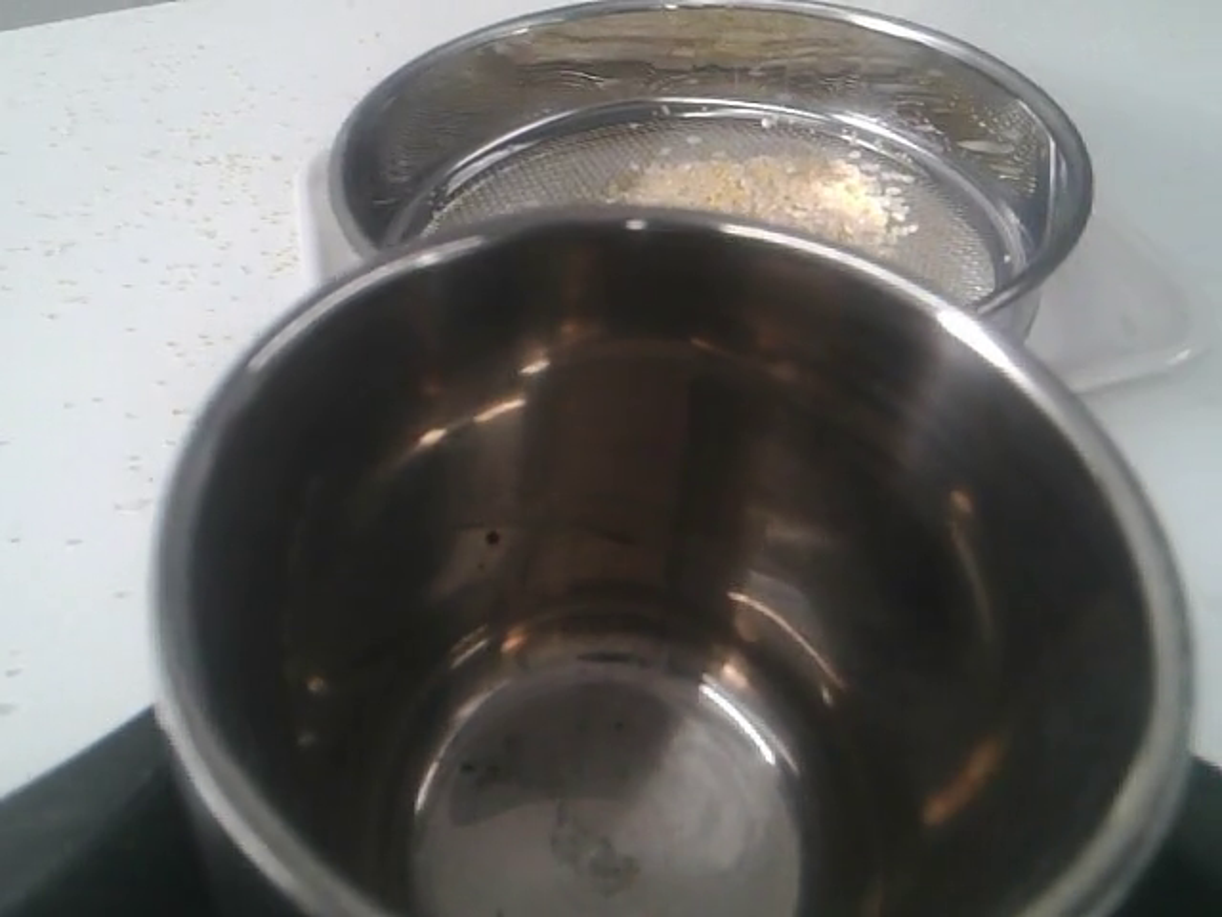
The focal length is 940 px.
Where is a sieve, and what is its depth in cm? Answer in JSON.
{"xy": [863, 132], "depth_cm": 33.6}
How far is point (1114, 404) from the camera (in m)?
0.268
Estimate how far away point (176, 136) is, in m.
0.370
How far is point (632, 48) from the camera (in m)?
0.347
